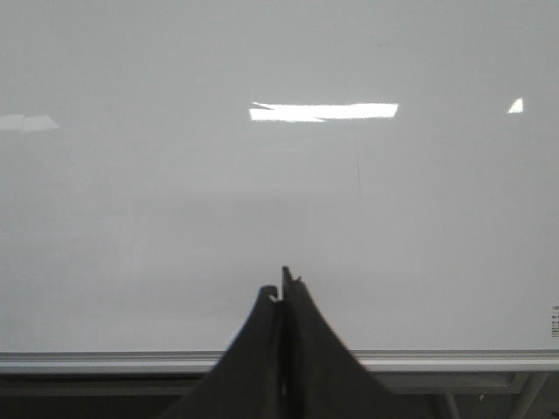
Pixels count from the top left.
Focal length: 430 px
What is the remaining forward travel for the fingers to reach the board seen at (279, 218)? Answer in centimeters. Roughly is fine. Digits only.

22

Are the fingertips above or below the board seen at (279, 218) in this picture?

below

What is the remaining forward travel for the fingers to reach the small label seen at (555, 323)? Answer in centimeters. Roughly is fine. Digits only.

20

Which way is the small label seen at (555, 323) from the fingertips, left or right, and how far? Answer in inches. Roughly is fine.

9 to the right

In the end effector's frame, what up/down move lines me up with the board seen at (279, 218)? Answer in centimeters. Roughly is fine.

7 down

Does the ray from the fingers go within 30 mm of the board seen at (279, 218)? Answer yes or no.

no

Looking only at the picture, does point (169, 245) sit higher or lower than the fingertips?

higher

